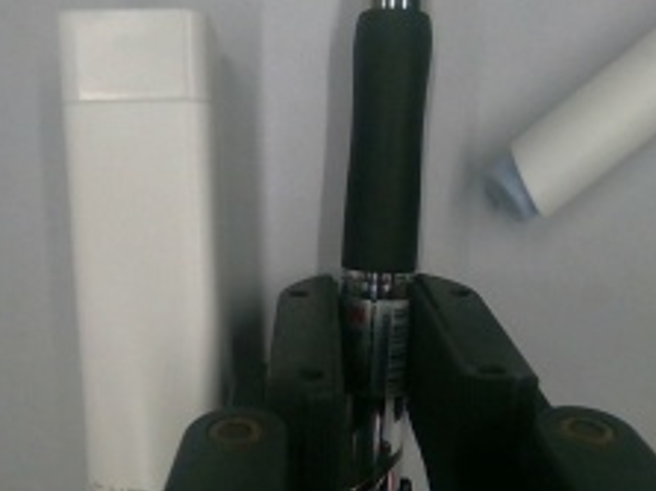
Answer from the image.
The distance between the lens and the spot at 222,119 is 10.6 cm.
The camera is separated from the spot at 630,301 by 11.3 cm.
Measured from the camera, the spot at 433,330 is 7.8 cm away.
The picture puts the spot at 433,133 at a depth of 10.8 cm.
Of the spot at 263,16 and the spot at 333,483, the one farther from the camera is the spot at 263,16.
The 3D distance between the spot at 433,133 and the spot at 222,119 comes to 3.5 cm.
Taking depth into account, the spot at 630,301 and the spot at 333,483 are 7.2 cm apart.
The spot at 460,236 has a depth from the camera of 11.0 cm.
